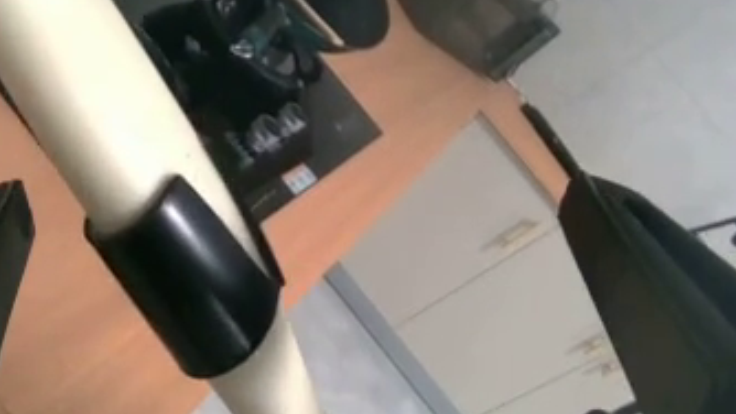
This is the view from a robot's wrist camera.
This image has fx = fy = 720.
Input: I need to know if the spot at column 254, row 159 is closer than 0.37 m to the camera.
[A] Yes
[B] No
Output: B
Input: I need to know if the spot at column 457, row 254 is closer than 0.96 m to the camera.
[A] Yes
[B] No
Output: B
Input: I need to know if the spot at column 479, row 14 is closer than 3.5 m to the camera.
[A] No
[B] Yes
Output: B
